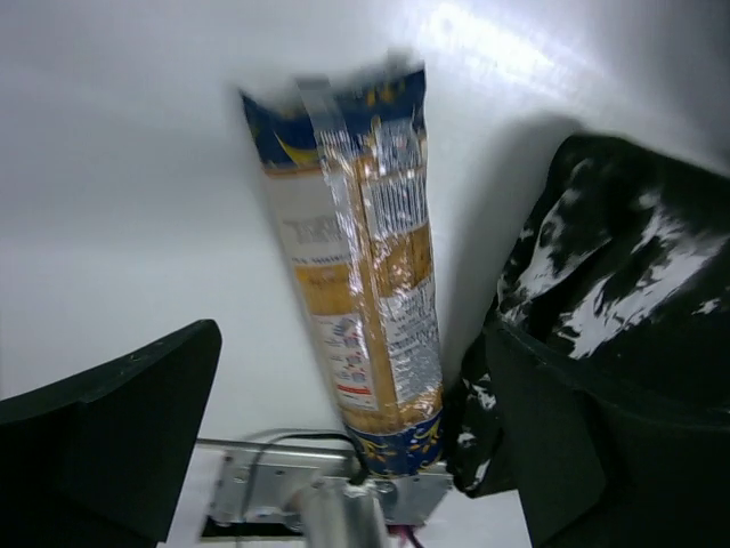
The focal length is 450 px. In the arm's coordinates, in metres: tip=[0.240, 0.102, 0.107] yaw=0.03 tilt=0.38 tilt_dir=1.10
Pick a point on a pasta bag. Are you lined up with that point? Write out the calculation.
Pasta bag: at (365, 285)
Going straight down, the gripper lands at: (325, 220)
Offset right in the picture ≈ 0.019 m
Offset up in the picture ≈ -0.039 m
Picture right, in the arm's axes = (cos(yaw), sin(yaw)) = (cos(0.03), sin(0.03)) = (1.000, 0.030)
Picture up, in the arm's axes = (-sin(yaw), cos(yaw)) = (-0.030, 1.000)
Move = offset right · picture right + offset up · picture up = 0.019 · (1.000, 0.030) + (-0.039) · (-0.030, 1.000) = (0.020, -0.038) m
New position = tip + move = (0.240, 0.102) + (0.020, -0.038) = (0.260, 0.064) m
Distance to move = √(0.020² + (-0.038)²) = 0.043 m
Lined up (within 0.02 m)? 0.043 ≥ 0.02, so no
